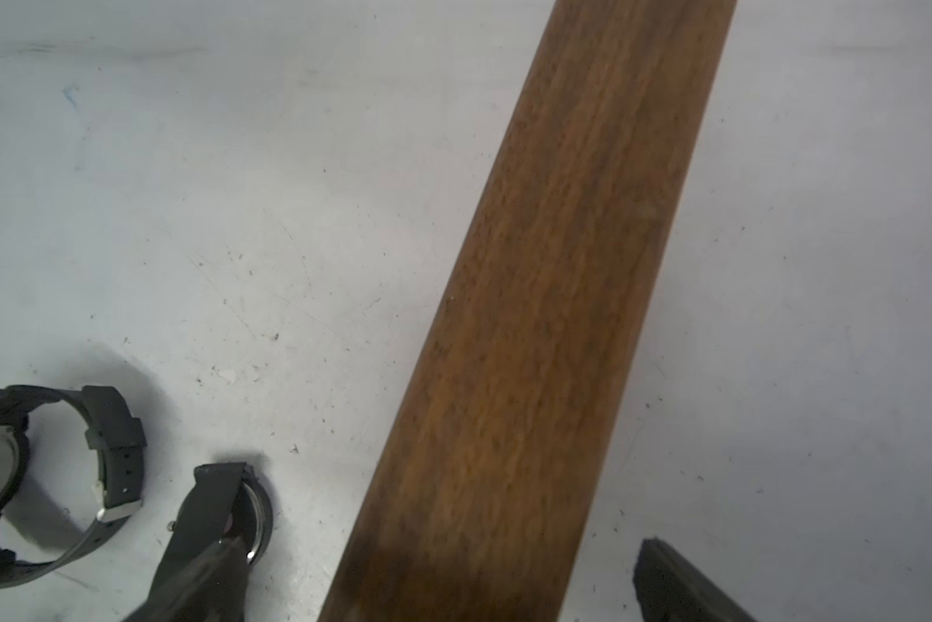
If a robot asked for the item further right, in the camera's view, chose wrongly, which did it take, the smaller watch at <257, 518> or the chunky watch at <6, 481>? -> The chunky watch
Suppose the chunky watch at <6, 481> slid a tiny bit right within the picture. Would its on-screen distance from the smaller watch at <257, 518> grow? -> No
